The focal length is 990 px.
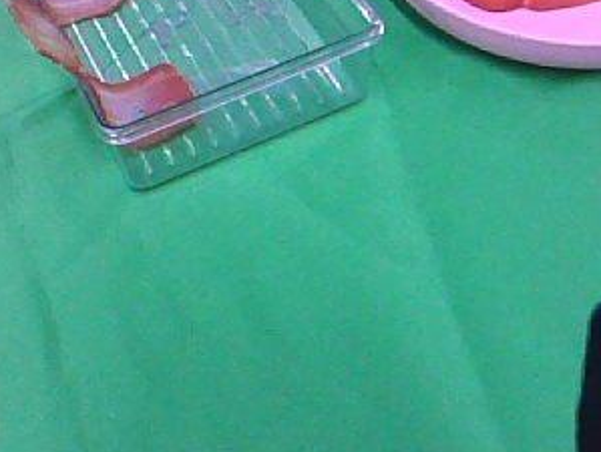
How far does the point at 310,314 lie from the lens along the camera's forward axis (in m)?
0.41

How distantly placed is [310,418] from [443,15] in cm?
20.2

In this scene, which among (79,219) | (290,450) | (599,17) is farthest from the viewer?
(599,17)

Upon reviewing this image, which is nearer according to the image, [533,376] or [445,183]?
[533,376]

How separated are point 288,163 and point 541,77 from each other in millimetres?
130

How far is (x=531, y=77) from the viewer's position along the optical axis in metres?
0.47

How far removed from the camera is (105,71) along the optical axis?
483 millimetres

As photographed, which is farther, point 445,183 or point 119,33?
point 119,33

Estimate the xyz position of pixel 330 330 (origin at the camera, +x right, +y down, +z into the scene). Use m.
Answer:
(0.012, 0.041, 0.401)

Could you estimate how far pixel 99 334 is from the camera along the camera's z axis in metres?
0.40

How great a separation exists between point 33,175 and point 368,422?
18.9 cm

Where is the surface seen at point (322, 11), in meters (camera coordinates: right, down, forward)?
(0.011, -0.105, 0.476)

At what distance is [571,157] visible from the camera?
445 millimetres

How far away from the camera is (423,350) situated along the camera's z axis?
1.295 ft

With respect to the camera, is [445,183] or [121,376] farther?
[445,183]

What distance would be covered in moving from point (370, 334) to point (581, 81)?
0.17 meters

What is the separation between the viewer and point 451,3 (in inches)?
19.44

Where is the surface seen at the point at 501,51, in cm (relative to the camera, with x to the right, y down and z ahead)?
(9.5, -8.2, 46.4)

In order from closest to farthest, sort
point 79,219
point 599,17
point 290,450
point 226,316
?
point 290,450
point 226,316
point 79,219
point 599,17

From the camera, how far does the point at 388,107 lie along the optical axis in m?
0.47

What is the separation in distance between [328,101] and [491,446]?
0.17m

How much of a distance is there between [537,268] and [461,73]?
111 millimetres

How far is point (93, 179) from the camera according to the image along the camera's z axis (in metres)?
0.45
